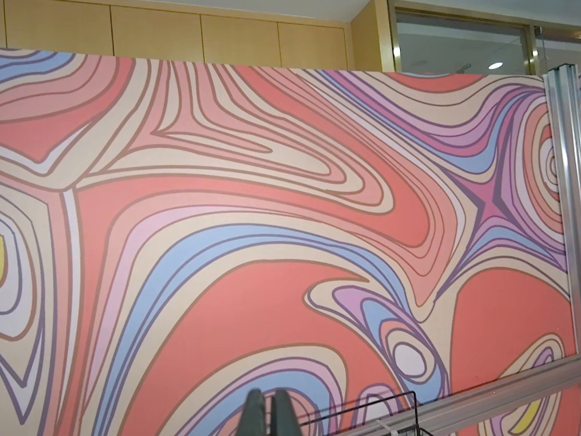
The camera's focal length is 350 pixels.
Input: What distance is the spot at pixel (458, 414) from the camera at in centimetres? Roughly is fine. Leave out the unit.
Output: 52
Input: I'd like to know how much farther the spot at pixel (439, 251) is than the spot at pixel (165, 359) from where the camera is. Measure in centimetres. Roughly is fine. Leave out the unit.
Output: 17
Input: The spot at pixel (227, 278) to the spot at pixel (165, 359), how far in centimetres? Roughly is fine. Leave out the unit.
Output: 12
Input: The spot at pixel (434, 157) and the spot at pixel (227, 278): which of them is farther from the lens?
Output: spot at pixel (434, 157)
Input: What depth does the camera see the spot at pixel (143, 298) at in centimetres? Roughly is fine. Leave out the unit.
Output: 41
